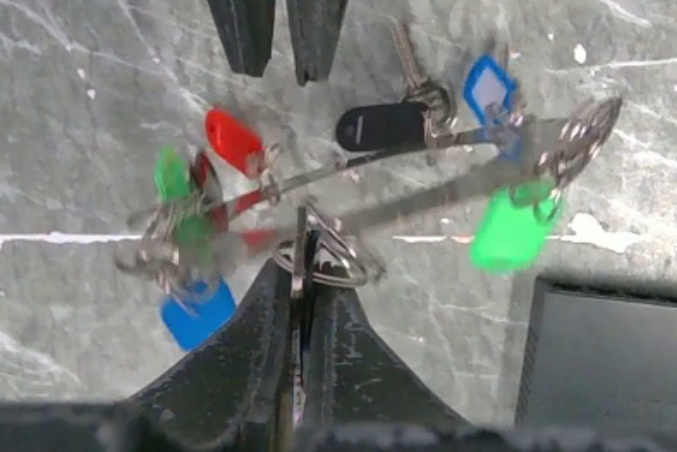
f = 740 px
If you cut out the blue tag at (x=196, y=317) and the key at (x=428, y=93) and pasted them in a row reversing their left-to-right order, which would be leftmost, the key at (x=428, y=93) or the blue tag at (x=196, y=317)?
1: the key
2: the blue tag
1

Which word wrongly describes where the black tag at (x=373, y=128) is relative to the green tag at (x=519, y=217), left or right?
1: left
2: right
2

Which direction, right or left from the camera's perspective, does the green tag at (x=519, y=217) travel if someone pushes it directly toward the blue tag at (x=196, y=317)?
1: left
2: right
1

